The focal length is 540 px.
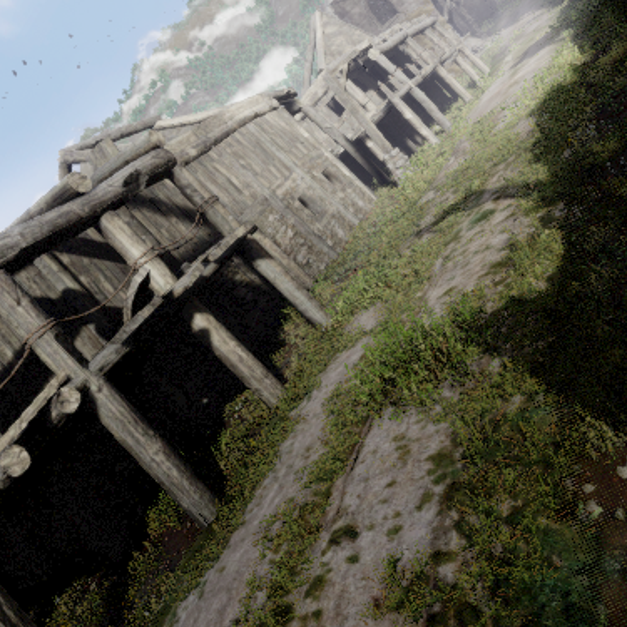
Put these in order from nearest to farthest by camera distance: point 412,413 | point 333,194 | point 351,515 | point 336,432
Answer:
point 351,515, point 412,413, point 336,432, point 333,194

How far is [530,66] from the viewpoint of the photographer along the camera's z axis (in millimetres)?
20076

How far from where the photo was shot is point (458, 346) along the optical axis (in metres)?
5.94

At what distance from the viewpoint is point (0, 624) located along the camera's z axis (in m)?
5.63

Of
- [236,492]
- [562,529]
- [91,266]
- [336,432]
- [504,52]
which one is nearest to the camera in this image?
[562,529]

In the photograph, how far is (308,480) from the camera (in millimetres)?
6174

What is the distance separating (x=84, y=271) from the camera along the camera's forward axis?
10.5 m

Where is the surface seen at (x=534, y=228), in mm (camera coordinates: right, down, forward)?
(2966, -1201, 7420)

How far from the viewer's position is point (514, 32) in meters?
35.6

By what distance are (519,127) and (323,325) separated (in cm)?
677

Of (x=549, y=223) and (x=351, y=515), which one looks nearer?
(x=351, y=515)

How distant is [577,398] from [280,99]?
17682 mm

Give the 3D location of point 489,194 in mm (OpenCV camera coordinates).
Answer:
(3222, -2245, 9963)

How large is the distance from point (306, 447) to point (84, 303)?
5614 millimetres

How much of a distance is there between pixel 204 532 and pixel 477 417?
4.12 meters

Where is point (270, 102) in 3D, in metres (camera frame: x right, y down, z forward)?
(-1.59, -7.72, 18.53)

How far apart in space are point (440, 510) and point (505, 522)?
53 centimetres

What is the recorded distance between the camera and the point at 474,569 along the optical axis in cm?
376

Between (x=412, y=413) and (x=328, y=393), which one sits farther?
(x=328, y=393)

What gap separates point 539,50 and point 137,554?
23.9 m

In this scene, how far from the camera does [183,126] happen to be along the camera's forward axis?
2047 centimetres

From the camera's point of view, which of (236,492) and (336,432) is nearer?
(336,432)

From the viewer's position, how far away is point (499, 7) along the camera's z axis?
186 ft
